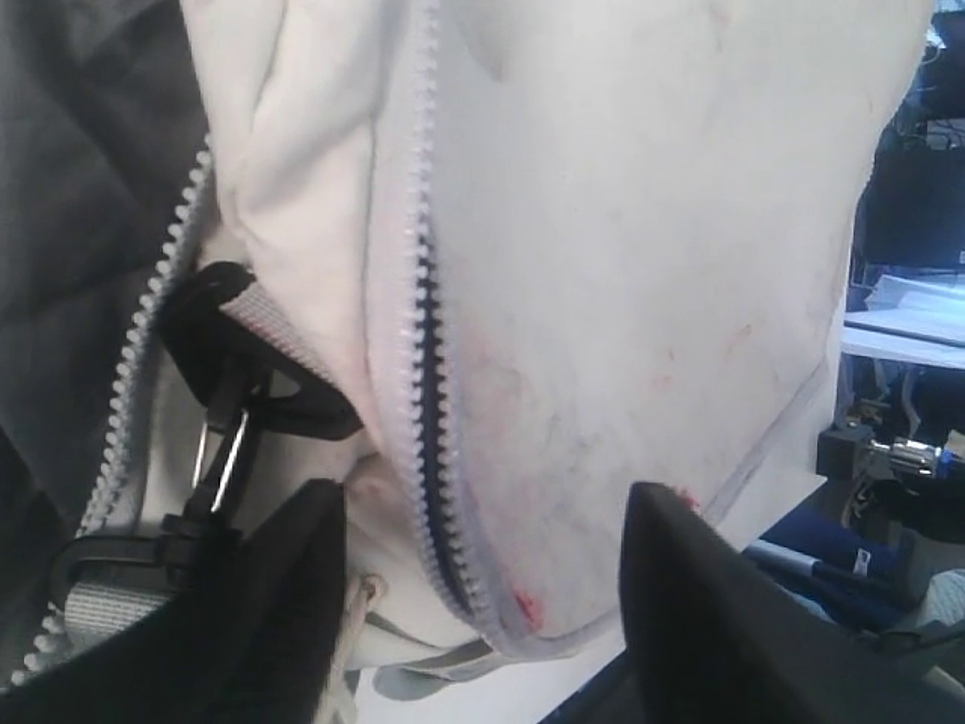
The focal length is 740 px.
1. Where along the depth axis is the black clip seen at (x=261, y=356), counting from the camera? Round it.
approx. 14 cm
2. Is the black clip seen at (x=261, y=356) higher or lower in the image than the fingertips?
higher
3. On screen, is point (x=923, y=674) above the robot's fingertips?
no
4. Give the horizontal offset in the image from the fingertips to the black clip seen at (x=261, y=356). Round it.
left 4 cm
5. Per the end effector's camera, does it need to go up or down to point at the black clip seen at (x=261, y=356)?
up
